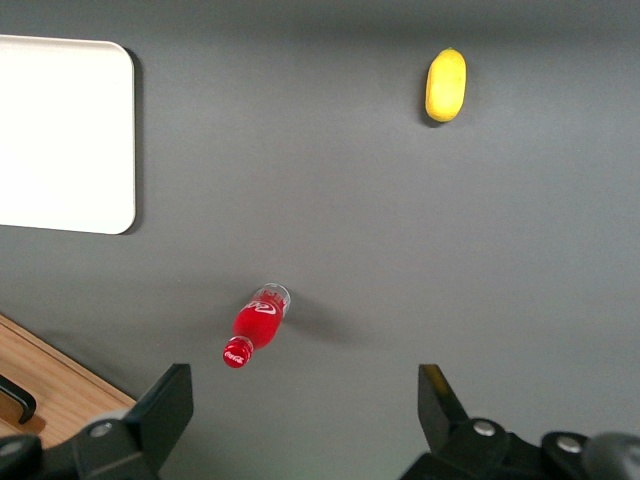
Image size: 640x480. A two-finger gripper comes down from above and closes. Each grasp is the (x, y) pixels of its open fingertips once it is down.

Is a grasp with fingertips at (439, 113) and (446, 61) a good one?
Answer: No

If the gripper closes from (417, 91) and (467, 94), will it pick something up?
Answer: Yes

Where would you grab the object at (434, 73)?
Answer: [[418, 86], [467, 88]]

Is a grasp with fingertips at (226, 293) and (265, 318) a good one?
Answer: No

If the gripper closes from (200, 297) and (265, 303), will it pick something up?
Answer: No

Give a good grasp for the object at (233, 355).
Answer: [[223, 332], [262, 355]]

